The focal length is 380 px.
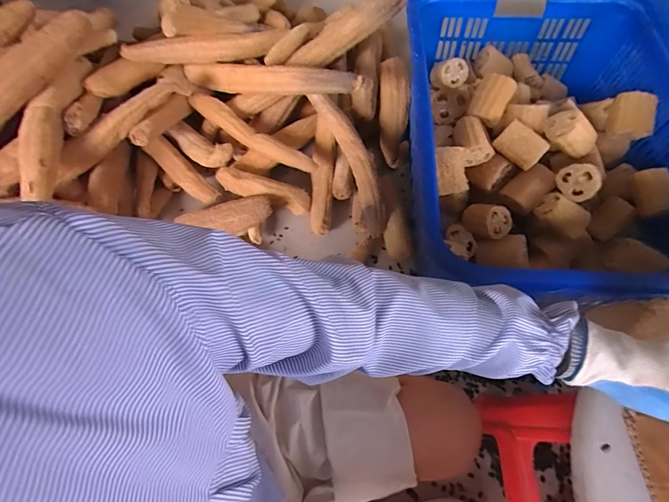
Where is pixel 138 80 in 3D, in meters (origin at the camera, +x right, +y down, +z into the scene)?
(-0.486, -0.423, 0.928)

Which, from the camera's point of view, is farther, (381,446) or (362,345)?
(381,446)

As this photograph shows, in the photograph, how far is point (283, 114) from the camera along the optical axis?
109.8cm

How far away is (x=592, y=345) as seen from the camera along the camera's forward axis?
1.040 ft

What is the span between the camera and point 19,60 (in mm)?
808

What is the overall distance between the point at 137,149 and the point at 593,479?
1.127 metres

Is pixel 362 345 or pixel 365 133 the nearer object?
pixel 362 345

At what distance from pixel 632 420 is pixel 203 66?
1140 millimetres

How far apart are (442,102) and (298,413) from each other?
0.760m

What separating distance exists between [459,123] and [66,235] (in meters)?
0.798

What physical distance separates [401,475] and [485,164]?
2.075 feet

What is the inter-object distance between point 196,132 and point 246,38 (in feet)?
0.976

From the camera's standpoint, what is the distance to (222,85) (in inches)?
41.34

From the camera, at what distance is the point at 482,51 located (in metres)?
1.024

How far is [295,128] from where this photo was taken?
3.468 ft

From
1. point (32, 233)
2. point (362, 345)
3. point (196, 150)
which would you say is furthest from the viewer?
point (196, 150)

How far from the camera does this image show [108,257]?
0.182 metres

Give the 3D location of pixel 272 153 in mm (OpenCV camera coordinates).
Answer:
(-164, -258, 996)

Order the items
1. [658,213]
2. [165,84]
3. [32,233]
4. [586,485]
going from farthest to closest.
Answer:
[165,84] → [658,213] → [586,485] → [32,233]

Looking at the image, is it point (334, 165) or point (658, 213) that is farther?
point (334, 165)

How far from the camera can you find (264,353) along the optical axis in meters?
0.279

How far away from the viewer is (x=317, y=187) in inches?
40.98

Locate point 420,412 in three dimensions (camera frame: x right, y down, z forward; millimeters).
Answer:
(95, 178, 424)
